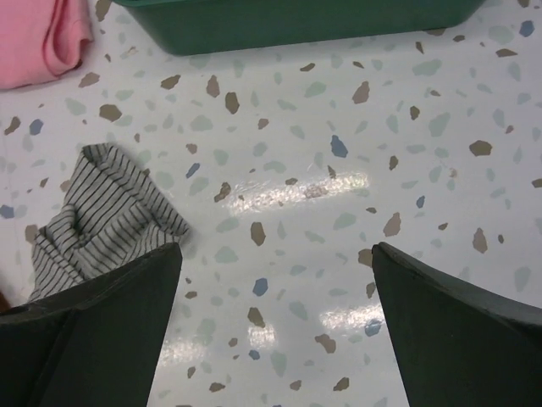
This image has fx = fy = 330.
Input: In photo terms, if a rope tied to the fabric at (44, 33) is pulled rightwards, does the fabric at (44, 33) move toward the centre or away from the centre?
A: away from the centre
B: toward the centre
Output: B: toward the centre
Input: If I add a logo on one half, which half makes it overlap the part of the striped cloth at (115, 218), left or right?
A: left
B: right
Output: A: left
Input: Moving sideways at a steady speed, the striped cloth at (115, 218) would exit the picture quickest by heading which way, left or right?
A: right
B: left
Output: B: left
